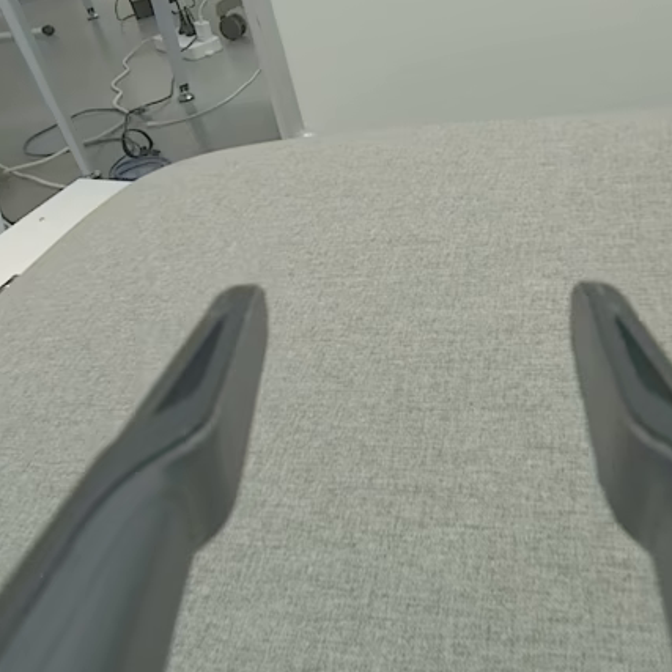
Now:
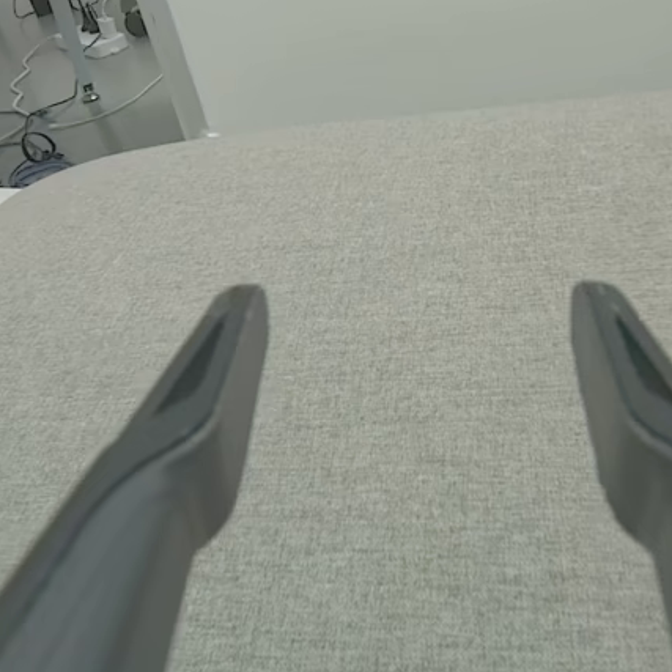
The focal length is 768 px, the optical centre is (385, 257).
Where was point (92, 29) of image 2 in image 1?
[188, 31]
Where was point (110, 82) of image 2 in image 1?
[206, 83]
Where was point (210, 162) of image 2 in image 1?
[316, 159]
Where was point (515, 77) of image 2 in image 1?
[612, 84]
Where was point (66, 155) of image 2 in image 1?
[163, 151]
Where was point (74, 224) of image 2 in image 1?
[189, 213]
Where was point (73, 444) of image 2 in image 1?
hidden
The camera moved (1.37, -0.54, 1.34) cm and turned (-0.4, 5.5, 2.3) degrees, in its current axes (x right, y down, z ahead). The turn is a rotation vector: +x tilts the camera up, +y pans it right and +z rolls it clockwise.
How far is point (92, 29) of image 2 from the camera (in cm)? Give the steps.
Match in image 1: (188, 31)
Lens distortion: small
Corrected for the turn = (188, 31) rotated by (0.4, -5.5, -2.3) degrees = (97, 28)
Shift in x = 97 - 92 = 5 px, too small to triangulate
Estimated depth ≈ 207.4 cm
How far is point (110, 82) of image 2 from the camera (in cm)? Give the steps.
Match in image 1: (206, 83)
Lens distortion: small
Corrected for the turn = (206, 83) rotated by (0.4, -5.5, -2.3) degrees = (119, 81)
Shift in x = 119 - 110 = 9 px, too small to triangulate
Estimated depth ≈ 178.6 cm
